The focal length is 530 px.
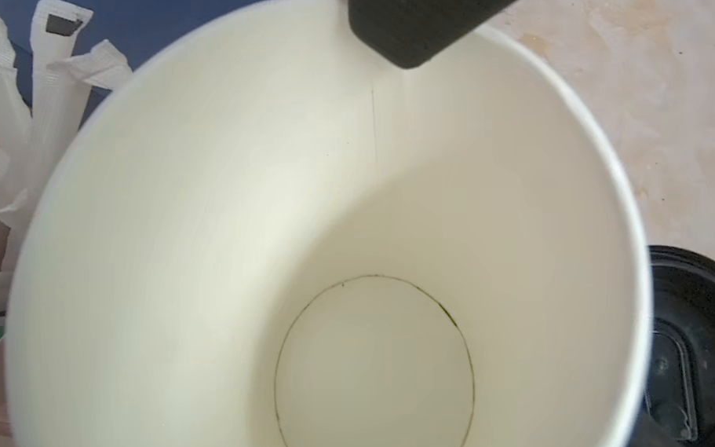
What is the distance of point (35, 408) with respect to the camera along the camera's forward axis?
0.246ft

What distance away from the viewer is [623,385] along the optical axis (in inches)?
2.81

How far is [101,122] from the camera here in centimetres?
8.6

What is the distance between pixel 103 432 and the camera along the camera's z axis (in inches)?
3.34

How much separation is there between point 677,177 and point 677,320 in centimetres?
10.0

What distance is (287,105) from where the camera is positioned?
4.20 inches

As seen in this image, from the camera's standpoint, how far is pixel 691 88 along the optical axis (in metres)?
0.334

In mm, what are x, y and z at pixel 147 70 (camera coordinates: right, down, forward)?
(-37, -25, 89)

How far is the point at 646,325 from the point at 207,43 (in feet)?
0.263

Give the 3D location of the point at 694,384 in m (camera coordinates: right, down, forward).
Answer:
(0.145, 0.063, 0.244)

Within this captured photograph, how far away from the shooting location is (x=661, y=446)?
0.282ft

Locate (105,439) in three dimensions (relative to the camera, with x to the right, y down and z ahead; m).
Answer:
(-0.038, 0.030, 0.085)

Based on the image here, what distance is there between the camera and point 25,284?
7.9 cm

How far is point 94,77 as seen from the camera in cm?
12.7
